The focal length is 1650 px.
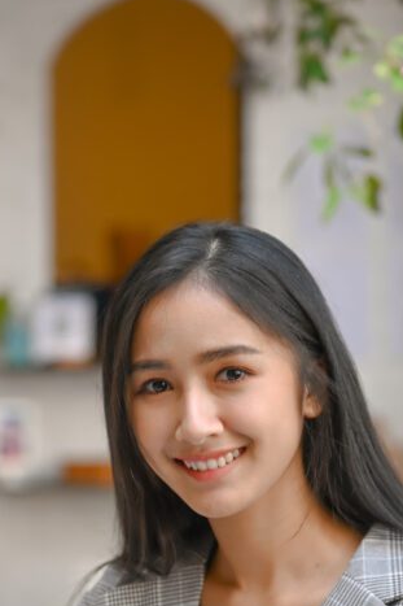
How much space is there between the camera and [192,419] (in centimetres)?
149

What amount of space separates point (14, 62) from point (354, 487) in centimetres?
433

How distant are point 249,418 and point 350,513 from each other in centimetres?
19

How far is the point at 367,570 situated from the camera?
5.00ft

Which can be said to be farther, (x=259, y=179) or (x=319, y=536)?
(x=259, y=179)

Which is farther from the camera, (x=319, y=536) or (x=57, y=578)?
(x=57, y=578)

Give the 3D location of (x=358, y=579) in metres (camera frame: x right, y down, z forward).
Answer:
(0.15, 0.25, 1.51)

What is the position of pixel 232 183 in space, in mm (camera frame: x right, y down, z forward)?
(102, -391, 5492)

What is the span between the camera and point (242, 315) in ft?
5.06

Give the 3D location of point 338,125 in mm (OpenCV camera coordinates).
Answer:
(441, -568, 5373)

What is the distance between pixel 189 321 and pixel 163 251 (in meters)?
0.10

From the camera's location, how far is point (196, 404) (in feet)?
4.92

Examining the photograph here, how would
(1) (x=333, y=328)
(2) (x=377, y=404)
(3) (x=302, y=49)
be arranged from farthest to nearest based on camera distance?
(2) (x=377, y=404), (3) (x=302, y=49), (1) (x=333, y=328)

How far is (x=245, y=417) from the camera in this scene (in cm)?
152

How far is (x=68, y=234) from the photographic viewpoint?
5665 millimetres

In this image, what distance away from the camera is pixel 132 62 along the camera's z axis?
563 centimetres

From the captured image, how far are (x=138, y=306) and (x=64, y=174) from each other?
13.6ft

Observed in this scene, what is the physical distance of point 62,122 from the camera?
5.70 metres

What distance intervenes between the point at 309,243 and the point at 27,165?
1.04 metres

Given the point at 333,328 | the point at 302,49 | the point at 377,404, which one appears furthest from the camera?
the point at 377,404

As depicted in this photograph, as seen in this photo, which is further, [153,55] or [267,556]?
[153,55]

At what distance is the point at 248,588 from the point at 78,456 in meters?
4.00

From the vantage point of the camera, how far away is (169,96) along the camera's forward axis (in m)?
5.57
